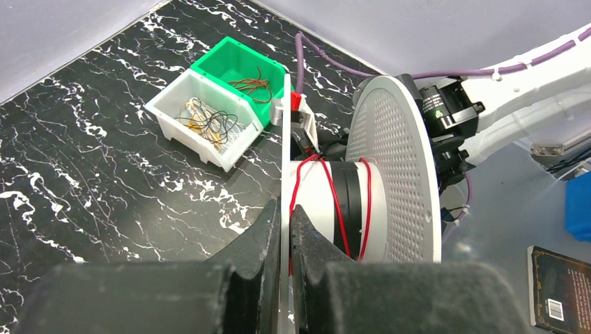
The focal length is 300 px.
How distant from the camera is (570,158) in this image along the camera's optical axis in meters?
0.658

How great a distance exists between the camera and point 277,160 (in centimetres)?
60.5

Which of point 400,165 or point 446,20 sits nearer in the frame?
point 400,165

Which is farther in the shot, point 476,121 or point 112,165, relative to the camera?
point 112,165

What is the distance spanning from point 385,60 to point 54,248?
80.3cm

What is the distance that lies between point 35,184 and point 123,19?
0.435 meters

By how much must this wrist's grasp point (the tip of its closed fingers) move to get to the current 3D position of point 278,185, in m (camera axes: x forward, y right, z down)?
(0.431, -0.020, 0.012)

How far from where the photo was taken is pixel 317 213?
0.168 meters

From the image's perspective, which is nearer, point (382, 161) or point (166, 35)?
point (382, 161)

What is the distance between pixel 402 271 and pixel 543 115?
20.19 inches

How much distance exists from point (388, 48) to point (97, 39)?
688 millimetres

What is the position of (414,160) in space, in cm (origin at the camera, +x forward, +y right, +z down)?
(14.3, 5.9, -0.5)

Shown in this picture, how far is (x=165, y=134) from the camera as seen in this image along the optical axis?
22.90 inches

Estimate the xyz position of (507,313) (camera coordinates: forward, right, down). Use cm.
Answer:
(3.0, 2.2, 1.5)

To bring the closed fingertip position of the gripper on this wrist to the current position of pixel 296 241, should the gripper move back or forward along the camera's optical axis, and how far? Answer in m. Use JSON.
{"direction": "back", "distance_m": 0.056}

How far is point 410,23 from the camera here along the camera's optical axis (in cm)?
67.3

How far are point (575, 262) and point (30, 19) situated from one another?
114.0cm

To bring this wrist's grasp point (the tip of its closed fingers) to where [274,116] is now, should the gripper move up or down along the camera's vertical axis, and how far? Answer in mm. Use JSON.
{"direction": "up", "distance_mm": 83}

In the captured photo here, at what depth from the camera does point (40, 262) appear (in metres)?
0.464

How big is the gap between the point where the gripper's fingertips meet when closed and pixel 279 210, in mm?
23

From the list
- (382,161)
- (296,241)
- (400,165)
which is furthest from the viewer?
(382,161)

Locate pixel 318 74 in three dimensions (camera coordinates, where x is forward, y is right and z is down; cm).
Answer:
(73.0, 7.0, -23.1)

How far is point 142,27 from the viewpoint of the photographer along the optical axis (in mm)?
725

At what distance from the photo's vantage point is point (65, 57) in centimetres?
64.3

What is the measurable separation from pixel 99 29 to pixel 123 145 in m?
0.316

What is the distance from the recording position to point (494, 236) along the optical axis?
59.2 centimetres

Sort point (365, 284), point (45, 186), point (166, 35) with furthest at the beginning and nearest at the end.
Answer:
point (166, 35) → point (45, 186) → point (365, 284)
